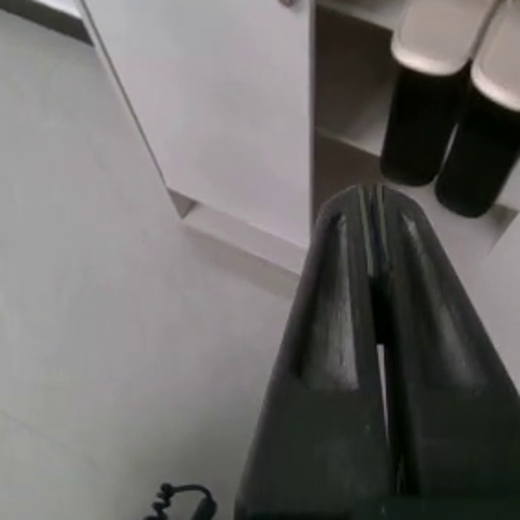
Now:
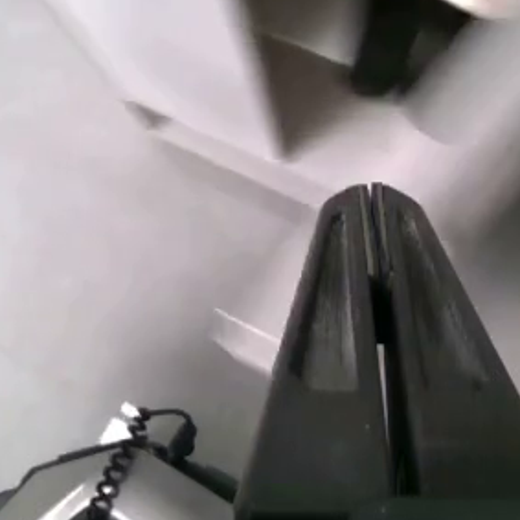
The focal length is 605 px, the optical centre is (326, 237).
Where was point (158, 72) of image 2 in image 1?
[210, 161]
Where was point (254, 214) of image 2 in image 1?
[275, 292]
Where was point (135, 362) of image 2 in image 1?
[159, 436]
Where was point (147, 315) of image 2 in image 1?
[173, 389]
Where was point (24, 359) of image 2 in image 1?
[49, 435]
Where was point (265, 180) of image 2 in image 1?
[285, 262]
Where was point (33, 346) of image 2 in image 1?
[59, 422]
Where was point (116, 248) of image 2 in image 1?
[144, 326]
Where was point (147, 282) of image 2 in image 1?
[173, 357]
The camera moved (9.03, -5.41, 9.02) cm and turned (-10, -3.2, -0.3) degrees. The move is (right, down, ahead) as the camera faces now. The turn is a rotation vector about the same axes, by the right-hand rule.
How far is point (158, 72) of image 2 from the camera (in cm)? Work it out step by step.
In image 1: (210, 161)
Lens distortion: small
With the camera's turn undone = (210, 161) rotated by (10, 3.2, 0.3) degrees = (242, 51)
Shift in x = 242 − 158 = 84 px
Pixels from centre = 242 − 326 = -84 px
Depth = (focal length × move right − pixels from centre × move ahead) / shift = (605 × 9.03 − (-84) × 9.02) / 84 = (5463.15 − (-757.68)) / 84 = 6220.83 / 84 = 74.1 cm
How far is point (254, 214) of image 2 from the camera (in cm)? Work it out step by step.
In image 1: (275, 292)
Lens distortion: small
With the camera's turn undone = (275, 292) rotated by (10, 3.2, 0.3) degrees = (309, 186)
Shift in x = 309 − 254 = 55 px
Pixels from centre = 309 − 326 = -17 px
Depth = (focal length × move right − pixels from centre × move ahead) / shift = (605 × 9.03 − (-17) × 9.02) / 55 = (5463.15 − (-153.34)) / 55 = 5616.49 / 55 = 102.1 cm
